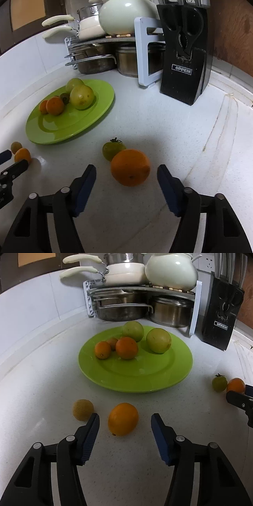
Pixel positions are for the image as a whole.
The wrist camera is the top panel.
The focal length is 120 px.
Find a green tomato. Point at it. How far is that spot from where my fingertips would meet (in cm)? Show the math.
Where the fingertips would meet: at (127, 166), depth ~ 12.9 cm
Green tomato: at (112, 151), depth ~ 14.1 cm
Ahead = object depth - fingertip depth = 14.1 - 12.9 = 1.2 cm
Right of the fingertips ~ -1.8 cm
Down from the fingertips ~ -1.6 cm
Total distance = sqrt(ahead**2 + right**2 + down**2) = sqrt(1.2**2 + (-1.8)**2 + (-1.6)**2) = 2.7 cm
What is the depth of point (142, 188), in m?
0.130
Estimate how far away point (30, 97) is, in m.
0.363
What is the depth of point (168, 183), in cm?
8.3
